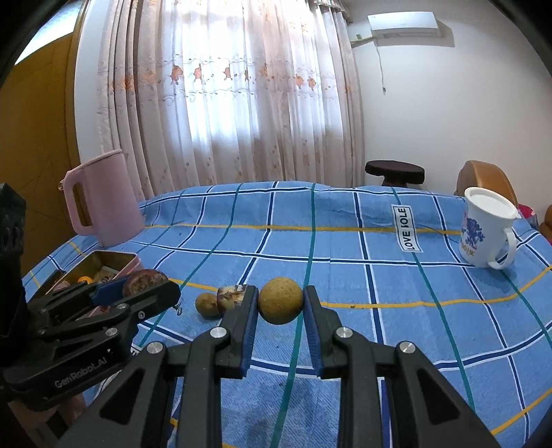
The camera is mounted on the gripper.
Depth estimate for the tan round fruit at (280, 305), please. In millimetres, please. Roughly is fine. Answer in JSON. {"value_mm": 107}
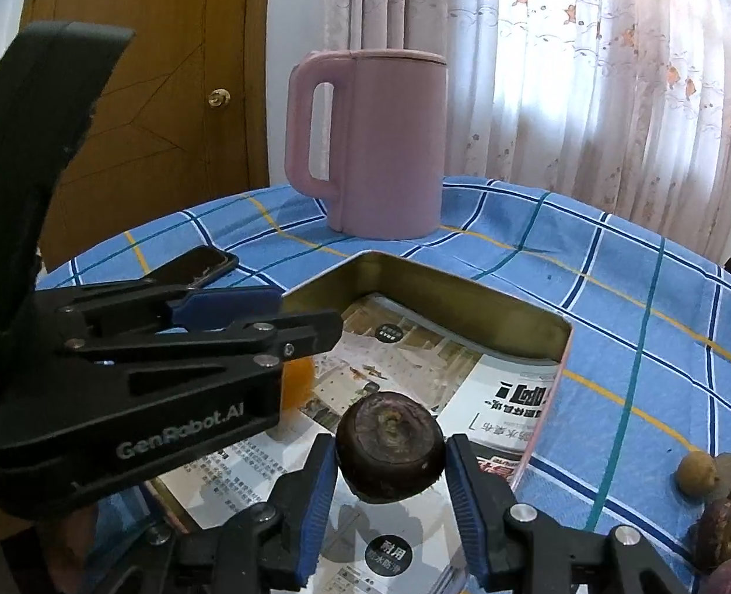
Depth estimate for the dark brown wrinkly fruit at (392, 454), please. In millimetres, please. Roughly is fine. Answer in JSON. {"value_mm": 104}
